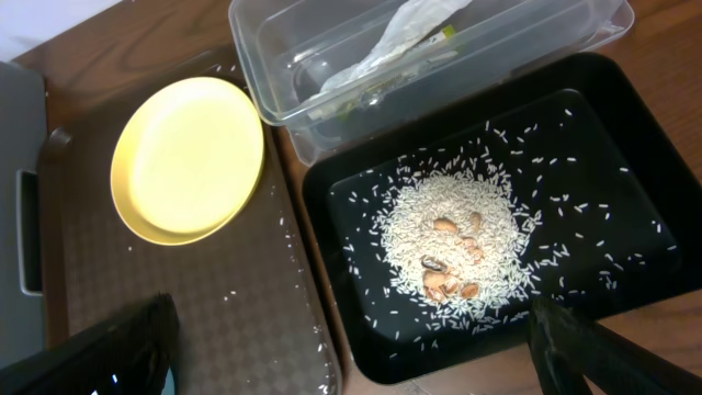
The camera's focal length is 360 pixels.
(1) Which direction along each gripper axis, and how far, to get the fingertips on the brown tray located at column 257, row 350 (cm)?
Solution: 8.4 cm to the left, 19.4 cm down and 16.5 cm forward.
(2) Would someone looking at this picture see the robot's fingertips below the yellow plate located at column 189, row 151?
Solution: Yes.
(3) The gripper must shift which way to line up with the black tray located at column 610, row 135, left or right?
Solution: right
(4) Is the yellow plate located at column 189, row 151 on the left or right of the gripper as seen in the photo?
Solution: I'm going with left.
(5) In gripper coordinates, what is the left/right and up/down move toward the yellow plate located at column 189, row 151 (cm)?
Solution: Shift 17.7 cm to the left and 4.7 cm down.
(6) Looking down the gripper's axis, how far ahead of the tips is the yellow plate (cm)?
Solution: That'd be 30.2 cm.
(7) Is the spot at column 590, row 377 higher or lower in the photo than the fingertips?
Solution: The spot at column 590, row 377 is lower in the photo.
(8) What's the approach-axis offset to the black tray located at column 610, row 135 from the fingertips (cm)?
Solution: Something like 21.7 cm.
